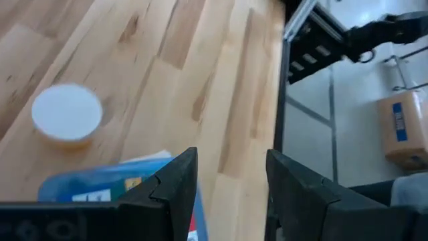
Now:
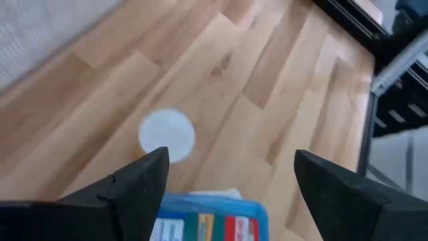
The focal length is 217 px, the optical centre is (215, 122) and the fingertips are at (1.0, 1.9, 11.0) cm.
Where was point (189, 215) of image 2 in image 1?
[114, 183]
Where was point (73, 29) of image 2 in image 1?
out of view
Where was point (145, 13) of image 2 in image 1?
out of view
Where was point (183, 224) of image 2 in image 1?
[110, 192]
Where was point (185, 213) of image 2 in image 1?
[110, 183]
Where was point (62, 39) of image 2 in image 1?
out of view
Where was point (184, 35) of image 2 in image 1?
[76, 0]
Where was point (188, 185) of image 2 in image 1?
[116, 156]
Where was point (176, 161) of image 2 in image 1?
[86, 136]
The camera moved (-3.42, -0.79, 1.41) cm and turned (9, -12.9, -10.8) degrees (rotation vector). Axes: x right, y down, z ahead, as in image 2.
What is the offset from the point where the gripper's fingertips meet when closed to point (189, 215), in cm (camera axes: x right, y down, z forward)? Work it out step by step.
Match in image 1: (114, 183)
Lens distortion: small
Corrected for the turn = (114, 183) rotated by (-9, 12.9, 10.8) degrees = (153, 200)
Disparity in x = 153 - 189 = -36 px
Pixels from centre = 153 - 215 = -62 px
Depth = (focal length * move right - pixels from centre * move ahead) / disparity = (217 * (-3.42) - (-62) * 1.41) / (-36) = (-742.14 - (-87.42)) / (-36) = -654.72 / (-36) = 18.2 cm
Right of the camera = (x - centre x) * depth / focal length = (189 - 215) * 18.2 / 217 = -2.2 cm
Down from the camera = (y - centre y) * depth / focal length = (215 - 122) * 18.2 / 217 = 7.8 cm
Offset = (right, down, depth) - fingertips = (-2.2, 7.8, 18.2) - (1.0, 1.9, 11.0) = (-3.2, 5.9, 7.2) cm
Between the fingers? no
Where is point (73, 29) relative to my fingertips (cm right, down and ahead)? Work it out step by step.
Match in image 1: out of view, so can't triangulate
Depth ≈ 21.9 cm
Right of the camera ≈ -14.6 cm
Down from the camera ≈ -9.4 cm
Offset = (right, down, depth) - fingertips = (-14.6, -9.4, 21.9) - (1.0, 1.9, 11.0) = (-15.6, -11.3, 10.9) cm
Between the fingers? no
